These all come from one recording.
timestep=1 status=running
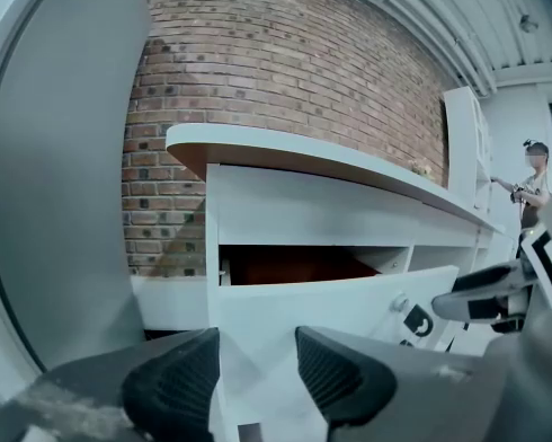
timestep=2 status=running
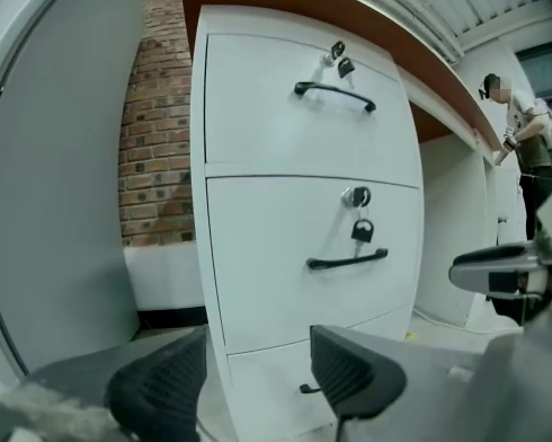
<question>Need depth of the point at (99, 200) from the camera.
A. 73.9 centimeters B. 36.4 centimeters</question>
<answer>B</answer>
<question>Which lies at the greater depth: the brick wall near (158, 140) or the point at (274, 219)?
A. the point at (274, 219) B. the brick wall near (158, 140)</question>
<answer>B</answer>
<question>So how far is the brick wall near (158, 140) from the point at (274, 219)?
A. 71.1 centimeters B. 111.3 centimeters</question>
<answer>A</answer>
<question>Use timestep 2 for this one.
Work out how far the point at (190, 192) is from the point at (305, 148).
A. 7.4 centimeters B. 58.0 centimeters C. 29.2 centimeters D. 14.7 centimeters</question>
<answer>B</answer>
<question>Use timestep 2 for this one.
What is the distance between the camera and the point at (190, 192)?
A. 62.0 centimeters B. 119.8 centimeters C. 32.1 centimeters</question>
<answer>A</answer>
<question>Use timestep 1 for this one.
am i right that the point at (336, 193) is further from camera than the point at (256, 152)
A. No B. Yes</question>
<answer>B</answer>
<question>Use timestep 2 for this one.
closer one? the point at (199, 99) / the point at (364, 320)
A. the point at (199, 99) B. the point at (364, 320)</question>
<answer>A</answer>
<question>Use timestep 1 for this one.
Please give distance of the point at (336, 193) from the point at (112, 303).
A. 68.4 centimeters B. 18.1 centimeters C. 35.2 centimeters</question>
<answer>A</answer>
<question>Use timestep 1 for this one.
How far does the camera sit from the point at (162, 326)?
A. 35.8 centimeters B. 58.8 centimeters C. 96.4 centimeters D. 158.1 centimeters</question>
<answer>B</answer>
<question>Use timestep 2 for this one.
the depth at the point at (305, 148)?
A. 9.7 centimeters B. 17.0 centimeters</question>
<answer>B</answer>
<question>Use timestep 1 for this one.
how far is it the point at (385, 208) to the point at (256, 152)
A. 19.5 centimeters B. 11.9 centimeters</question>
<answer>A</answer>
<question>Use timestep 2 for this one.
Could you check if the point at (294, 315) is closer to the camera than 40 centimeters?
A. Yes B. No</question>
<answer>A</answer>
